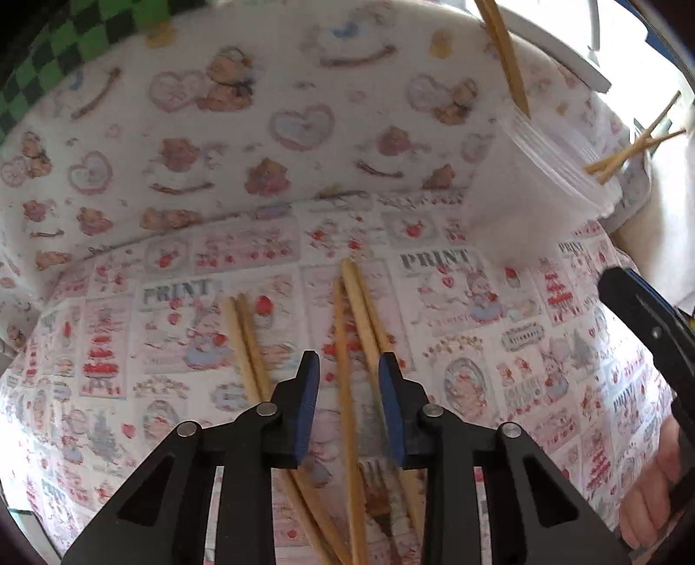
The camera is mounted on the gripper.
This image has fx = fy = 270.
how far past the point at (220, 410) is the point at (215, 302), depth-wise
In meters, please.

Approximately 0.026 meters.

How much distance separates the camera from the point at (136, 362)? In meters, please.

0.123 meters from the camera.

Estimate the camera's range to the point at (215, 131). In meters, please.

The point at (215, 131) sits about 0.110 meters away.

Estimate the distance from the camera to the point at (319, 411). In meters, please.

Around 0.125 meters.

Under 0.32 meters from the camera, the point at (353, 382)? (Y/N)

Y

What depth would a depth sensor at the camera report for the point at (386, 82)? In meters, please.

Estimated at 0.109 meters.

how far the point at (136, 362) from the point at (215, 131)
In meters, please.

Best guess: 0.142 meters.

